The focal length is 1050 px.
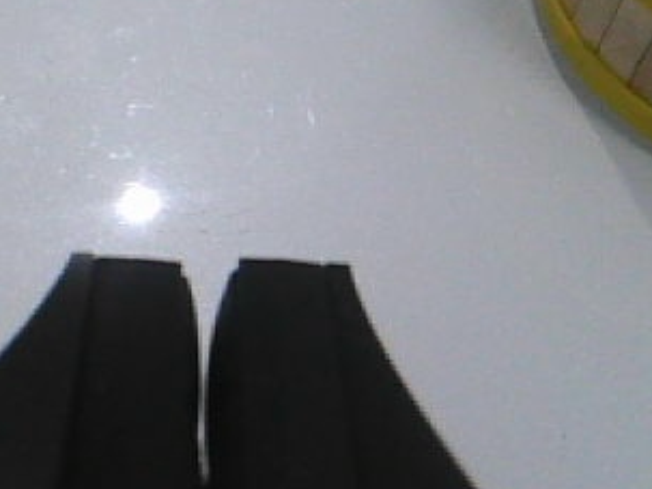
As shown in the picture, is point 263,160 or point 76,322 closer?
point 76,322

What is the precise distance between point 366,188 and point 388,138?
25 mm

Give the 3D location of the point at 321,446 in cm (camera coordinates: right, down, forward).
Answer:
(-0.1, 1.6, 8.9)

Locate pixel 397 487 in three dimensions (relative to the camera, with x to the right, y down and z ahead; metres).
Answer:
(0.005, 0.018, 0.085)

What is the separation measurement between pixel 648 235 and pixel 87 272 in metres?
0.323

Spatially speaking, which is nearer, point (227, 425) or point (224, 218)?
point (227, 425)

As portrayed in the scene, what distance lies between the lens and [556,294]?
38.5 cm

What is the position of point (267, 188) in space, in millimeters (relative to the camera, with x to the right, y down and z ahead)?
(-21, -20, 393)

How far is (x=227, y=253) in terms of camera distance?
14.86 inches

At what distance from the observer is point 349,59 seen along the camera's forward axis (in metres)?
0.429

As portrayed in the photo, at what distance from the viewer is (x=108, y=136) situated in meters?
0.396

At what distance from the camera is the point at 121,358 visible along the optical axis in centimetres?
9.8

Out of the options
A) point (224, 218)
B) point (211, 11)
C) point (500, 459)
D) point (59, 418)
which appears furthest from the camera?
point (211, 11)

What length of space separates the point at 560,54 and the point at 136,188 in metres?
0.184

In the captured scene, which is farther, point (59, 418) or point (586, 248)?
point (586, 248)

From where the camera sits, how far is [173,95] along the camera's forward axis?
1.343ft

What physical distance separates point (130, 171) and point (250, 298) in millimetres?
289

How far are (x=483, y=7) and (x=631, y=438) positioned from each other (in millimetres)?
186

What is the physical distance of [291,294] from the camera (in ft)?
0.364

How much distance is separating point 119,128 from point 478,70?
148 mm

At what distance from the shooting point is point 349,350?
4.05 inches

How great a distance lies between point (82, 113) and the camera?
15.74 inches

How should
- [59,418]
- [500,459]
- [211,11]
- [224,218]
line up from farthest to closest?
[211,11] → [224,218] → [500,459] → [59,418]
